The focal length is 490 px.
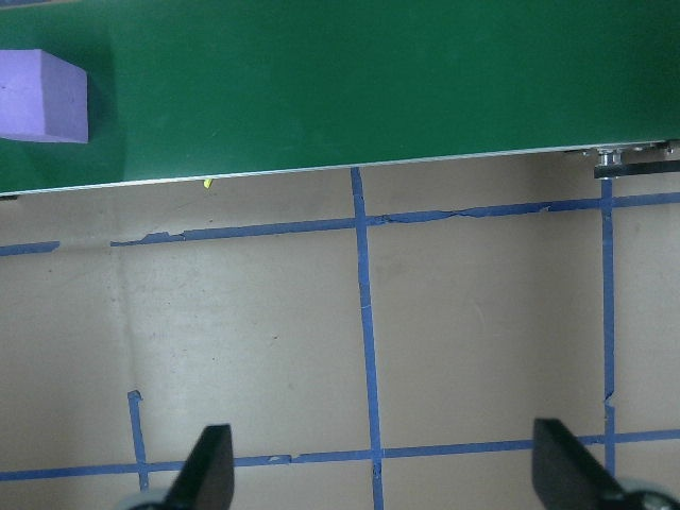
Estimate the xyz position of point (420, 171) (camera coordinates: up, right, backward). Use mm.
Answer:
(80, 74, -477)

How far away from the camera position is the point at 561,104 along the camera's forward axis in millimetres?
394

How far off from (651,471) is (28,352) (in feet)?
2.160

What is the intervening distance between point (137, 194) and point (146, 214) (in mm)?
20

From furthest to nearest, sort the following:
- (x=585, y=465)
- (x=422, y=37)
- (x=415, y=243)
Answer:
(x=415, y=243), (x=422, y=37), (x=585, y=465)

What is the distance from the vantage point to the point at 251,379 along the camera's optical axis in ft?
1.658

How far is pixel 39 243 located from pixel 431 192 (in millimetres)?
396

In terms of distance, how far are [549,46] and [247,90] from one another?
0.805ft

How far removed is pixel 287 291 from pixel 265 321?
0.038 meters

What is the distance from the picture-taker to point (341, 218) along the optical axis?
1.589ft

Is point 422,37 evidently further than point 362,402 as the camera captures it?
No

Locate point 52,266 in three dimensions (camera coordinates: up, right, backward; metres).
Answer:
(-0.012, -0.296, -0.497)

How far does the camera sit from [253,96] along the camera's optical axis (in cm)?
39.9

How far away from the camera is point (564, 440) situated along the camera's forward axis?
12.9cm

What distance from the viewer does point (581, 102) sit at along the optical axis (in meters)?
0.394

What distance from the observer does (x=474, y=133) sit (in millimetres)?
396

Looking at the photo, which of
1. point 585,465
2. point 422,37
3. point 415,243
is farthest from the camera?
point 415,243

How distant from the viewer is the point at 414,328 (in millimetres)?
495

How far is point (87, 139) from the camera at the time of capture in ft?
1.324

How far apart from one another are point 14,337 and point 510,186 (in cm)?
52.6

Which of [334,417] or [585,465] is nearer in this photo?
[585,465]

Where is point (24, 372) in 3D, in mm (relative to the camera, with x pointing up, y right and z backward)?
(-123, -333, -511)

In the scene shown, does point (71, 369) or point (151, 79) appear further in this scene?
point (71, 369)
